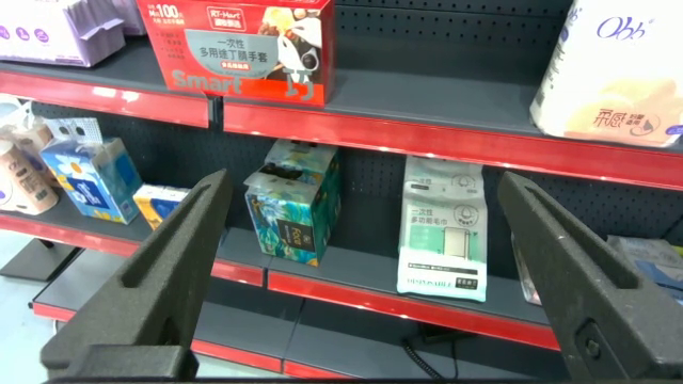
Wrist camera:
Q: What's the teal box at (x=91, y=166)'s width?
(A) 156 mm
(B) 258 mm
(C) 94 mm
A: A
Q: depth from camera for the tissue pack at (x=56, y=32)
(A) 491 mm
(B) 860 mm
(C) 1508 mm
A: A
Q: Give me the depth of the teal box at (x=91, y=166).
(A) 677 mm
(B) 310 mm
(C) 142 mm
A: A
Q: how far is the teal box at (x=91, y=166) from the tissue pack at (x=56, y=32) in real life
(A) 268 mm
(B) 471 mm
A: A
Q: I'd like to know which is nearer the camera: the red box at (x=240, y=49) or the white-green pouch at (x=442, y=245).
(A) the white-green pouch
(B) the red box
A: B
